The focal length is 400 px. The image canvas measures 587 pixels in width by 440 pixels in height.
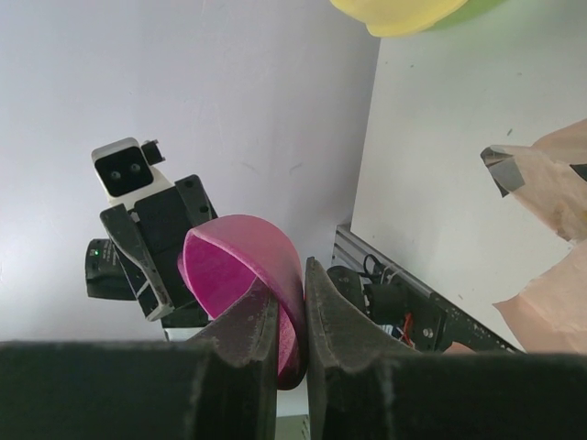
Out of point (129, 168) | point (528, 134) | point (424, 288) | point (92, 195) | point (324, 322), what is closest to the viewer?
point (324, 322)

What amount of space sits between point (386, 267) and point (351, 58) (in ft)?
1.422

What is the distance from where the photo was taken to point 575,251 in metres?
0.174

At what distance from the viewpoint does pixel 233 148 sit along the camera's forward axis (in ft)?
2.623

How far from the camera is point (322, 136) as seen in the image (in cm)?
83.4

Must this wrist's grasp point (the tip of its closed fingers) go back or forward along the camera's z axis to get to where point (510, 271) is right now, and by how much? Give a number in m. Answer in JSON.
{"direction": "forward", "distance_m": 0.274}

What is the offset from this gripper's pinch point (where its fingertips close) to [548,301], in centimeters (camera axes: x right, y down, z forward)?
(11.9, 2.1, 3.2)

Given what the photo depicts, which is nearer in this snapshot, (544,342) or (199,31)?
(544,342)

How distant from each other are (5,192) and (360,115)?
704 mm

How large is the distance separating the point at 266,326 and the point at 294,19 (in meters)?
0.787

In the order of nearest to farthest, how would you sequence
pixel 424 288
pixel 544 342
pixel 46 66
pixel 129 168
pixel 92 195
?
pixel 544 342 → pixel 129 168 → pixel 424 288 → pixel 46 66 → pixel 92 195

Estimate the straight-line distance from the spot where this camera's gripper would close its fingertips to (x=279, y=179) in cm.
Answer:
69.8

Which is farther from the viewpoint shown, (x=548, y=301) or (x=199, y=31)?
(x=199, y=31)

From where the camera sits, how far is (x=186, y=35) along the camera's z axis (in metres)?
0.723

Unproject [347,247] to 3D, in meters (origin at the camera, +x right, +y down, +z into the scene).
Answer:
(0.114, 0.057, 0.839)

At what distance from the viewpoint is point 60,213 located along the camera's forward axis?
75.6cm

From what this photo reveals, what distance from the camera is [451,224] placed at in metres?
0.523

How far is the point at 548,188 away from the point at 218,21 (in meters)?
0.661

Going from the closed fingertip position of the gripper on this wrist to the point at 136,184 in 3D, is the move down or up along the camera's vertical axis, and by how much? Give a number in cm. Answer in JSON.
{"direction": "up", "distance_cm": 4.9}

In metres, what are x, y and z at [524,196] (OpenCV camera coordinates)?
(0.154, -0.016, 0.260)

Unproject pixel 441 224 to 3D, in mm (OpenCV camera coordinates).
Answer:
(205, 6, 543)

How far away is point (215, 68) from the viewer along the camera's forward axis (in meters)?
0.750

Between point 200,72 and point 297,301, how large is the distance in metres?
0.721

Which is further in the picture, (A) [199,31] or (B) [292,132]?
(B) [292,132]

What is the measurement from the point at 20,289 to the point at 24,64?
422 millimetres

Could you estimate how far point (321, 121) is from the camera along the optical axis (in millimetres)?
825

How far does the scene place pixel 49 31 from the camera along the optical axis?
673mm
